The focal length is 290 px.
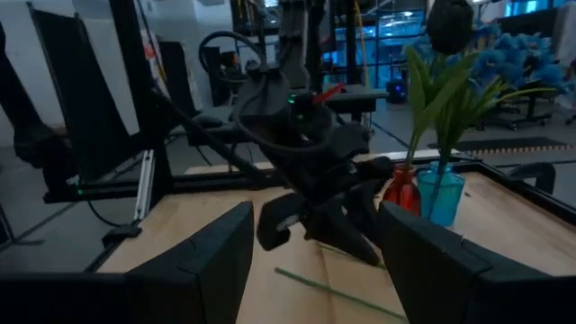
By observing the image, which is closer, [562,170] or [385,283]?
[385,283]

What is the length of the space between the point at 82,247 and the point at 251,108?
234.9 cm

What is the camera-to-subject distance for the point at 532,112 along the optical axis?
4086mm

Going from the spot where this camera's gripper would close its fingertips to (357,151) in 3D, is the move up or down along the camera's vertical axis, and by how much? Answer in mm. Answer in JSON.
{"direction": "up", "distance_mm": 31}

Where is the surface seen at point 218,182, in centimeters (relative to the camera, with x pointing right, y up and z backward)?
(-16.6, -4.3, -67.1)

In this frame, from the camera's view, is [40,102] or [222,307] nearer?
[222,307]

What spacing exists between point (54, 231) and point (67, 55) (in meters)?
1.703

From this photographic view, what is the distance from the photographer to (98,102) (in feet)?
10.350

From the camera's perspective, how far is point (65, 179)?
2.180ft

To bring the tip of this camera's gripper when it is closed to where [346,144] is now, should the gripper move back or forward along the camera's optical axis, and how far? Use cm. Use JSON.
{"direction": "forward", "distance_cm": 19.1}

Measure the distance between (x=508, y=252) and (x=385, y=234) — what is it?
410 mm

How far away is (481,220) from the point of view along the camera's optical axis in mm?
471

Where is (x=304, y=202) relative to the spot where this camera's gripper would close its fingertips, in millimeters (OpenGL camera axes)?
(4, -21, -187)

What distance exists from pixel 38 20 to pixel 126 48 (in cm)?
293.5

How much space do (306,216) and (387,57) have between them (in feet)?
17.750

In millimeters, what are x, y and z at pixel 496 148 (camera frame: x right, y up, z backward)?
(2254, 167, -3178)

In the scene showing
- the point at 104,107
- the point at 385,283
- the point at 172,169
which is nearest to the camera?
the point at 385,283

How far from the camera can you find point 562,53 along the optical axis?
3966 mm

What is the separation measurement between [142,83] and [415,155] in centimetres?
65.6

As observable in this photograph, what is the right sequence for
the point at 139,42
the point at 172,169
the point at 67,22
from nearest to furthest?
1. the point at 139,42
2. the point at 172,169
3. the point at 67,22

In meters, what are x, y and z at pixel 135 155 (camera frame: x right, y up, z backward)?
(-1.999, 0.103, -3.747)

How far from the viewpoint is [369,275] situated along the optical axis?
37.3 cm

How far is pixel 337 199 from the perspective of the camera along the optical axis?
30.1 centimetres

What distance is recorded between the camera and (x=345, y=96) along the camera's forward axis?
0.990 m

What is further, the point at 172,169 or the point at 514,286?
the point at 172,169

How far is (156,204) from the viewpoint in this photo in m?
0.620

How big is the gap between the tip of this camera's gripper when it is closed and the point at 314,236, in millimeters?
216
